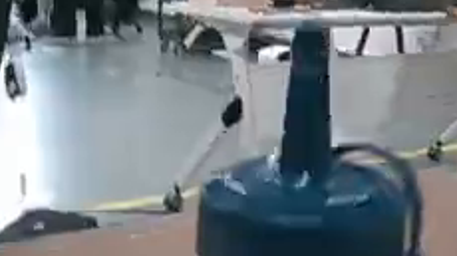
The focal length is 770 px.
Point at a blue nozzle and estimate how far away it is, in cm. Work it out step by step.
Position in the image: (306, 128)
Endpoints: (303, 175), (320, 27)
Span in pixels = √((320 − 303)² + (175 − 27)²) = 149 px
Physical span ≈ 3.7 cm
Distance = focal length × physical span / span in pixels = 770 × 3.7 / 149 = 19.1 cm
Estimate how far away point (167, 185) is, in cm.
306.0
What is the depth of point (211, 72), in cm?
536.3
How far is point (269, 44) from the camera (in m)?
2.778
